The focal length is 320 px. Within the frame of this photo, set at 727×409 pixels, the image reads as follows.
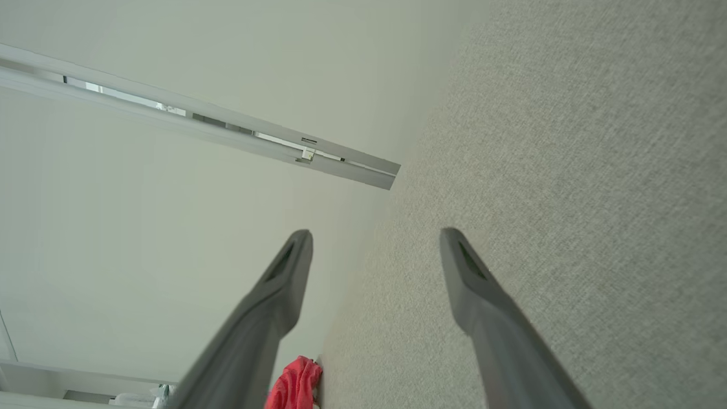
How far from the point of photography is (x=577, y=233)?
161mm

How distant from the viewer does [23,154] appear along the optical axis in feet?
2.260

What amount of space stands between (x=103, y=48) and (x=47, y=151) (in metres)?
0.284

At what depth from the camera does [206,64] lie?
2.138ft

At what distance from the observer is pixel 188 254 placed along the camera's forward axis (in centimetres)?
86.8

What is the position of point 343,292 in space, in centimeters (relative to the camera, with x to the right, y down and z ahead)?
(-6.1, 27.8, 99.9)

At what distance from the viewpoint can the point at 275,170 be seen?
0.778 m

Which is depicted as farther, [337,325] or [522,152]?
[337,325]

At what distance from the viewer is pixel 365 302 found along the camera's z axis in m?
0.428

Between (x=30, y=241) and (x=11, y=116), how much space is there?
13.49 inches

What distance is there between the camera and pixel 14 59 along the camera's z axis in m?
0.592

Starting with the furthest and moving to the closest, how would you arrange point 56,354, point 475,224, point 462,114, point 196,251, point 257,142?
1. point 56,354
2. point 196,251
3. point 257,142
4. point 462,114
5. point 475,224

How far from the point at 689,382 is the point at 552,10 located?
232 millimetres

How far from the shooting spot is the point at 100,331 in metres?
0.972

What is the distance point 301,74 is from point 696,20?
641 millimetres

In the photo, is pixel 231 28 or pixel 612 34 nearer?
pixel 612 34

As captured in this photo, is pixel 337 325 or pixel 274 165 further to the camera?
pixel 274 165

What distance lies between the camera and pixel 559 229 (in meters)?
0.172

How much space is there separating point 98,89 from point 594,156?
85.0cm

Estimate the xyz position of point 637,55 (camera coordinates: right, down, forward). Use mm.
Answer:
(135, -74, 153)

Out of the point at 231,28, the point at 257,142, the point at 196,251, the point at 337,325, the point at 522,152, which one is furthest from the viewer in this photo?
the point at 196,251

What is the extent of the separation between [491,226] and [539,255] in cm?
4.5

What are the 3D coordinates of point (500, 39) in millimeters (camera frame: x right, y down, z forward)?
(120, -143, 277)
